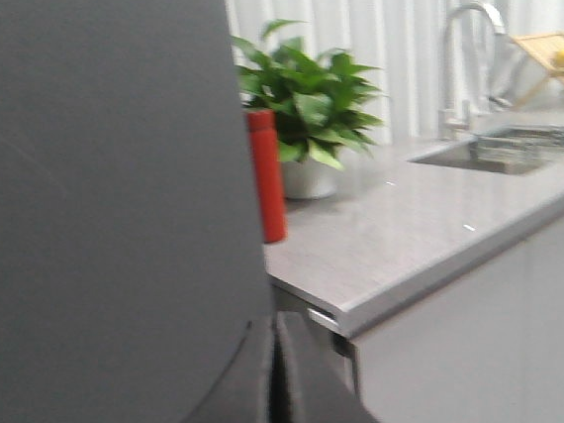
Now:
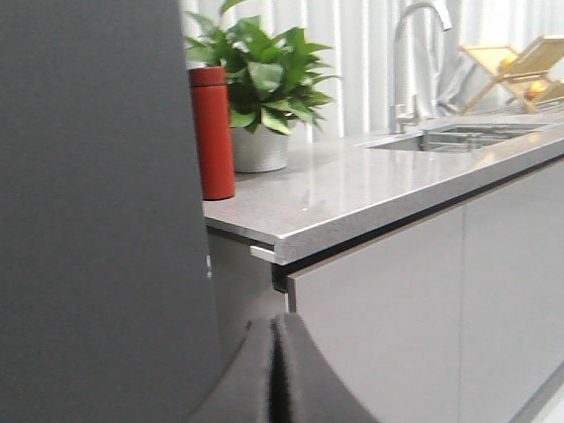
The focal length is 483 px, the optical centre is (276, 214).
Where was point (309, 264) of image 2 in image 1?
[370, 326]
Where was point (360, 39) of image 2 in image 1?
[406, 41]
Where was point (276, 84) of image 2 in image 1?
[324, 117]
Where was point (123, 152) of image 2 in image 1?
[186, 256]
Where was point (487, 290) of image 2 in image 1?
[549, 320]
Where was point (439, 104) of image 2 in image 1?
[490, 99]
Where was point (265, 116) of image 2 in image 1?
[313, 149]
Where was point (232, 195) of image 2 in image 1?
[285, 238]
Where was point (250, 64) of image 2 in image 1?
[296, 96]
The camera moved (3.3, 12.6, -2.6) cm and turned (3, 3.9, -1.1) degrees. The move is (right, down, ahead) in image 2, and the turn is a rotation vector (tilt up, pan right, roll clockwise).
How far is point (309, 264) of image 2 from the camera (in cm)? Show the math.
In image 1: (370, 326)
Lens distortion: small
With the camera's turn undone = (370, 326) rotated by (-3, -3.9, 1.1) degrees = (335, 353)
Disparity in y = 353 − 264 = 89 px
Pixels from centre = 353 − 214 = 139 px
Depth = (focal length × move down − pixels from centre × move ahead) ÷ disparity = (483 × 12.6 − 139 × (-2.6)) ÷ 89 = (6085.8 − (-361.4)) ÷ 89 = 6447.2 ÷ 89 = 72.4 cm
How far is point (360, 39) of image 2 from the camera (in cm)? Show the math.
In image 1: (406, 41)
Lens distortion: small
With the camera's turn undone = (406, 41) rotated by (-3, -3.9, 1.1) degrees = (372, 74)
Disparity in y = 74 − 39 = 35 px
Pixels from centre = 74 − 214 = -140 px
Depth = (focal length × move down − pixels from centre × move ahead) ÷ disparity = (483 × 12.6 − (-140) × (-2.6)) ÷ 35 = (6085.8 − 364) ÷ 35 = 5721.8 ÷ 35 = 163.5 cm
